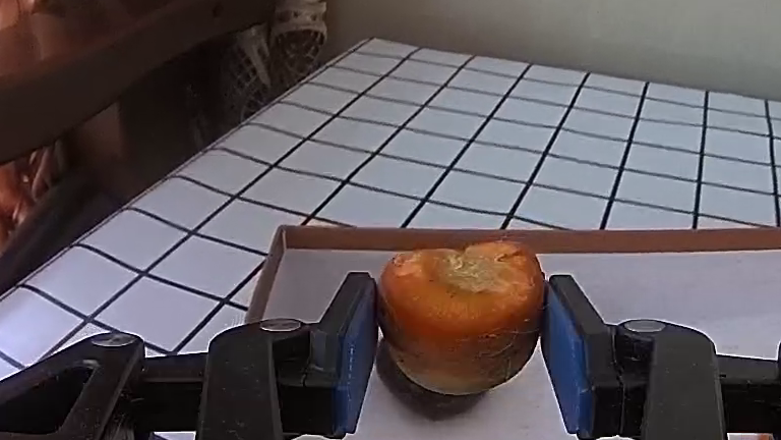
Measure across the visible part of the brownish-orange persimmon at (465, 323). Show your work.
Real size ≈ 2.9 cm
Opposite edges: (457, 249), (473, 396)
Apparent size = √((473 - 457)² + (396 - 249)²) = 148 px
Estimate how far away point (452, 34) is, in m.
0.678
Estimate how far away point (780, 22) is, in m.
0.578
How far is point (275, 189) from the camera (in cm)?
41.2
